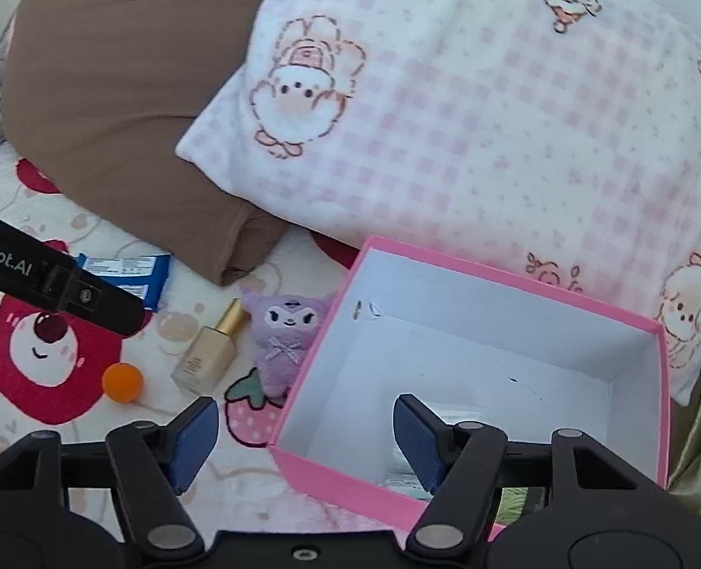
[request] Do you have the orange ball in sight? (Y/N)
[reply] Y.
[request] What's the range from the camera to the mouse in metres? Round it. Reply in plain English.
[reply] The camera can't see the mouse from here.
